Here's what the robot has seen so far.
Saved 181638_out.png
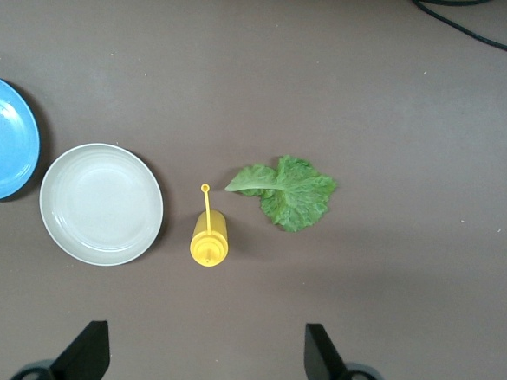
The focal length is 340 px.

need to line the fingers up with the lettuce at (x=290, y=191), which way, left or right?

right

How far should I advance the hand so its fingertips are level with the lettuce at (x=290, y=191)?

~372 mm

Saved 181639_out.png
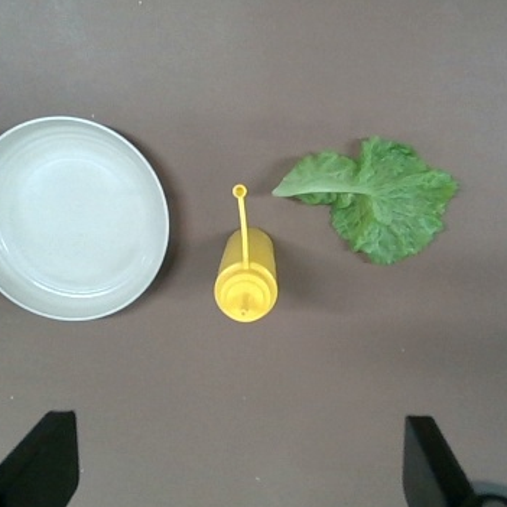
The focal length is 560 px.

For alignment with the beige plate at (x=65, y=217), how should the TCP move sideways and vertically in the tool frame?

left 200 mm and up 22 mm

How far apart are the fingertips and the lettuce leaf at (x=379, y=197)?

~390 mm

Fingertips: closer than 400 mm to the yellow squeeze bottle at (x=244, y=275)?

yes

